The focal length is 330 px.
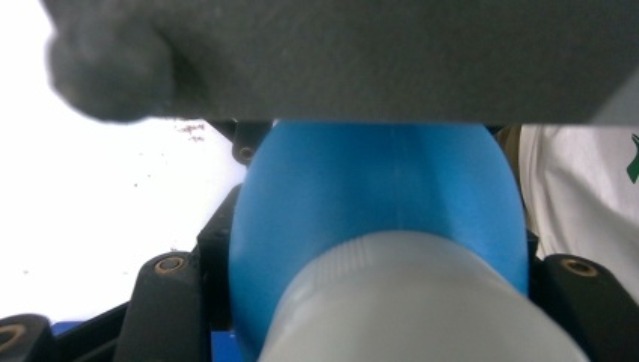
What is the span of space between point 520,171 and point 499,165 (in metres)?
0.420

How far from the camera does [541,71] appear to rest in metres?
0.043

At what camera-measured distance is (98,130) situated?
32.6 centimetres

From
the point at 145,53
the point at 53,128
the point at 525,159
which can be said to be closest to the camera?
the point at 145,53

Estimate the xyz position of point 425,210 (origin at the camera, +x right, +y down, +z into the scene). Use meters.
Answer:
(0.024, 0.007, 0.074)

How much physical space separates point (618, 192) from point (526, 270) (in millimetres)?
367

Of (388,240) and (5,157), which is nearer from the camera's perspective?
(388,240)

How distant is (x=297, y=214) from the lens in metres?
0.075

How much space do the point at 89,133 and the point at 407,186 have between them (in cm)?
35.8

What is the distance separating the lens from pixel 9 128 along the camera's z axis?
32.4cm

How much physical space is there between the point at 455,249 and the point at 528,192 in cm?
44.1

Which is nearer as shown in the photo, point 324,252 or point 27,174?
point 324,252

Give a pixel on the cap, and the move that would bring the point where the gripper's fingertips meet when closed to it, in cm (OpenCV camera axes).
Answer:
(422, 300), offset (0.7, 1.2, -6.1)

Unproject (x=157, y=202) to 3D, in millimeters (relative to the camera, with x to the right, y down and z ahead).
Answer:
(-166, 22, 334)

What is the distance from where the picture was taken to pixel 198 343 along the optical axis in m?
0.060

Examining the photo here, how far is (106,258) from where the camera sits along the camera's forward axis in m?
0.339

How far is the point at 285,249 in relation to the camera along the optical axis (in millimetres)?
74

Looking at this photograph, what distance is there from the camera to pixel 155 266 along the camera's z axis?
0.084 m
